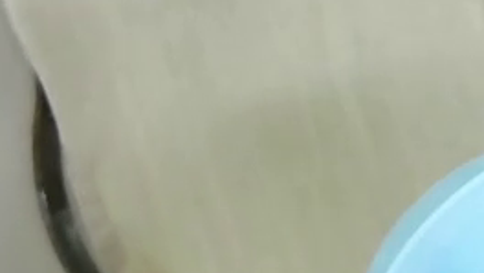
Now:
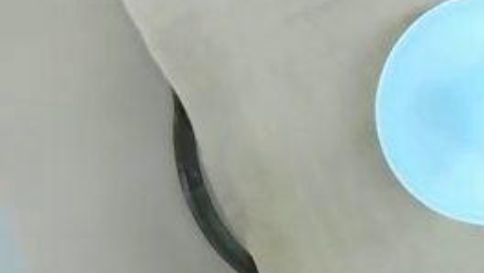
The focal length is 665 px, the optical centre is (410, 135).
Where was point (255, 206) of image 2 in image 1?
[133, 233]
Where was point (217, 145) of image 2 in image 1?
[87, 151]
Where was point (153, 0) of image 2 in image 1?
out of view
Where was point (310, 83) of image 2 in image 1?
[216, 78]
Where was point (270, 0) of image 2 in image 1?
out of view
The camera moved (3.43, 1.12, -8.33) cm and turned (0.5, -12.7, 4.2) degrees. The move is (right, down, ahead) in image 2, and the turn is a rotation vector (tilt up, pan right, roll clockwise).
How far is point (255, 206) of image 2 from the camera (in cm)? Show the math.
Same point in image 1: (133, 233)
Lens distortion: too large to triangulate
Depth by eye ≈ 37.7 cm
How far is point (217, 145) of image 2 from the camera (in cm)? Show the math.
Same point in image 1: (87, 151)
Lens distortion: too large to triangulate
Depth by eye ≈ 36.7 cm
